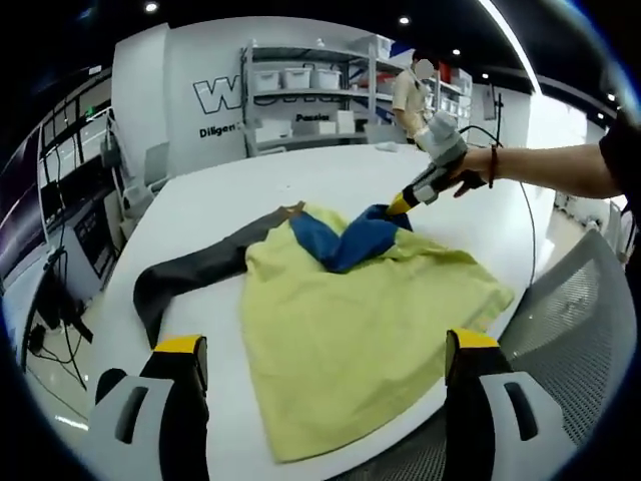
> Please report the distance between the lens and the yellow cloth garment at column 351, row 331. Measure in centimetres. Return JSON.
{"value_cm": 23.4}
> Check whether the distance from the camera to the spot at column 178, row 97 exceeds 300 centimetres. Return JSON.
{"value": false}
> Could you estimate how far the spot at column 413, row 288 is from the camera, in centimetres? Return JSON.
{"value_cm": 29.7}
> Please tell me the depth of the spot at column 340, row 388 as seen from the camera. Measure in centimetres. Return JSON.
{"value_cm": 17.0}
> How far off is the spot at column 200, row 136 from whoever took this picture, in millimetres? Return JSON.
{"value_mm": 1897}
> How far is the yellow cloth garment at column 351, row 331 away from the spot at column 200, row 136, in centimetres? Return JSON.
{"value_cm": 254.6}
